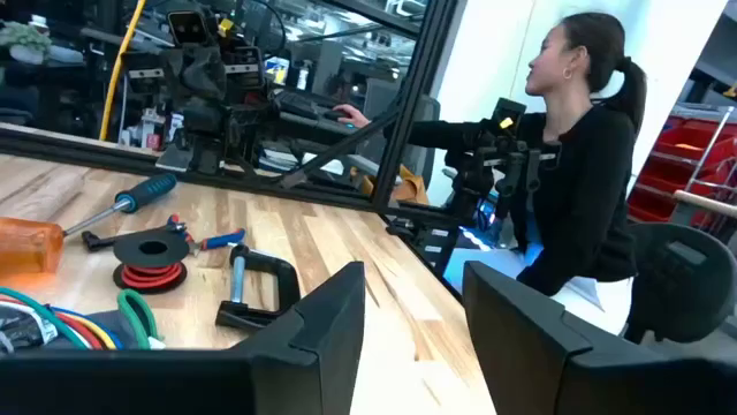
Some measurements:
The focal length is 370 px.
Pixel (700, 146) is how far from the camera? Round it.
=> 2.97 m
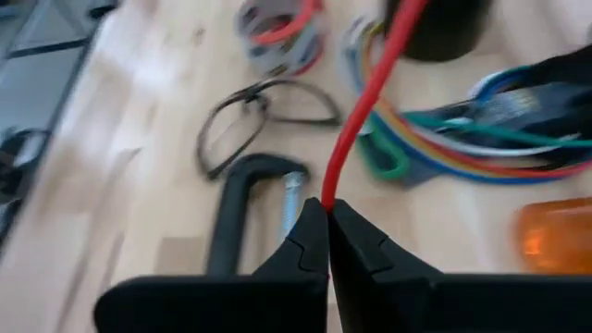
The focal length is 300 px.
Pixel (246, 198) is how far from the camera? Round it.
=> 0.27 m
